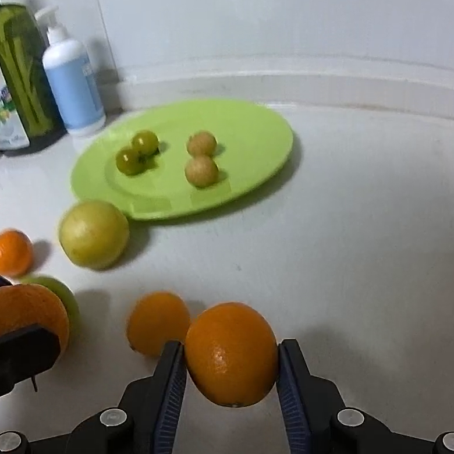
**Is the gripper opening of 1.4 centimeters wide enough to fit around the smoother orange seen at column 230, row 345? Return a boolean.**
False

**To end up at the lime-green plate seen at column 255, row 137, does the smoother orange seen at column 230, row 345 have to move farther from the camera or closer to it?**
Farther.

**To land on the smoother orange seen at column 230, row 345, should the lime-green plate seen at column 255, row 137 move up or down on screen?**
Down.

